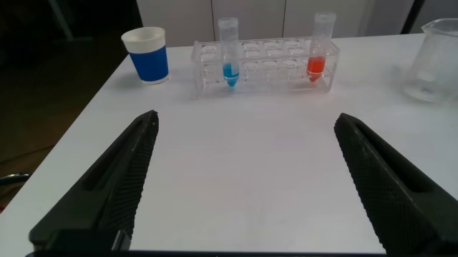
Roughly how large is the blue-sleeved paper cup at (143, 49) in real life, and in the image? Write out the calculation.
Real size ≈ 10.6 cm
Edges: (142, 28), (147, 83)
Size in pixels = √((147 − 142)² + (83 − 28)²) = 55 px
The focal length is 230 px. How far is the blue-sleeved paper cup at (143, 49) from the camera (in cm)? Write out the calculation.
Depth = focal length × real size ÷ size in pixels = 230 × 10.6 ÷ 55 = 44.3 cm
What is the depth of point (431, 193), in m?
0.07
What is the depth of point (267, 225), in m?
0.23
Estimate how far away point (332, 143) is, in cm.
31.3
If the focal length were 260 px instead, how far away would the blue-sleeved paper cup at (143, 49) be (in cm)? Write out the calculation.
Depth = focal length × real size ÷ size in pixels = 260 × 10.6 ÷ 55 = 50.1 cm
